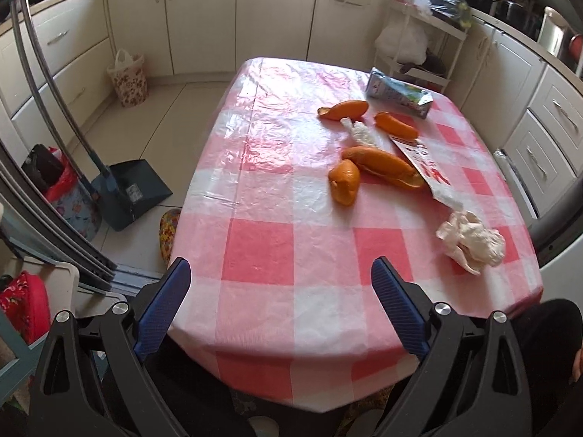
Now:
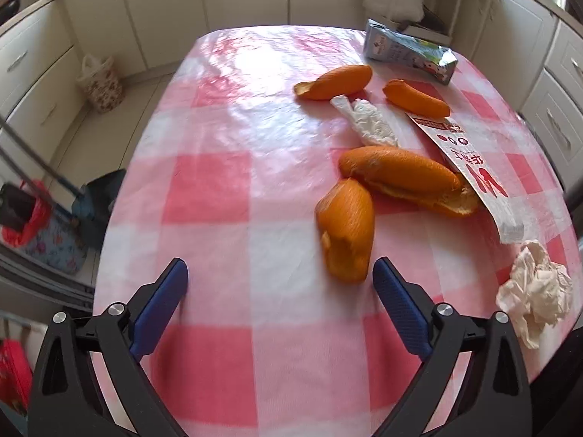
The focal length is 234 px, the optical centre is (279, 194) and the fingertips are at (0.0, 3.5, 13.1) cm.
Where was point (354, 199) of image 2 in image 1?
[349, 166]
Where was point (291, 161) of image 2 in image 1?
[315, 150]
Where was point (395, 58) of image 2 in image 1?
[388, 97]
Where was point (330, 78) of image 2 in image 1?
[340, 107]
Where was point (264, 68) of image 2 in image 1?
[297, 94]
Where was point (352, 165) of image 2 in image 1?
[349, 154]
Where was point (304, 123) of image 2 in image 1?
[323, 132]
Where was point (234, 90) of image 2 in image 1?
[278, 105]
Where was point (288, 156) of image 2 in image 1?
[313, 147]
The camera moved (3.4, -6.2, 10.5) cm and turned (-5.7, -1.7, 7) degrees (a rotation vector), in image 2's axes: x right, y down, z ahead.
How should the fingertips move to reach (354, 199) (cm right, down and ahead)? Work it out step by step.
In image 1: (349, 166)
Lens distortion: small
Corrected for the turn = (349, 166) rotated by (5.7, 1.7, -7) degrees = (353, 133)
Disparity in y = 133 − 199 = -66 px
Pixels from centre = 133 − 194 = -61 px
Depth = (focal length × move down − pixels from centre × move ahead) ÷ disparity = (234 × (-6.2) − (-61) × 10.5) ÷ (-66) = (-1450.8 − (-640.5)) ÷ (-66) = -810.3 ÷ (-66) = 12.3 cm
Right of the camera ≈ 4.1 cm
Down from the camera ≈ 0.3 cm
From the fingertips = (right, down, depth) − fingertips = (4.1, 0.3, 12.3) − (0.0, 3.5, 13.1) = (4.1, -3.2, -0.8) cm
Between the fingers? no
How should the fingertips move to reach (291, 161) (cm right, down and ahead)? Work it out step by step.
In image 1: (315, 150)
Lens distortion: small
Corrected for the turn = (315, 150) rotated by (5.7, 1.7, -7) degrees = (316, 120)
Disparity in y = 120 − 161 = -41 px
Pixels from centre = 120 − 194 = -74 px
Depth = (focal length × move down − pixels from centre × move ahead) ÷ disparity = (234 × (-6.2) − (-74) × 10.5) ÷ (-41) = (-1450.8 − (-777)) ÷ (-41) = -673.8 ÷ (-41) = 16.4 cm
Right of the camera = (x − centre x) × depth ÷ focal length = (291 − 279) × 16.4 ÷ 234 = 0.8 cm
Down from the camera = (y − centre y) × depth ÷ focal length = (161 − 194) × 16.4 ÷ 234 = -2.3 cm
From the fingertips = (right, down, depth) − fingertips = (0.8, -2.3, 16.4) − (0.0, 3.5, 13.1) = (0.8, -5.8, 3.3) cm
Between the fingers? no
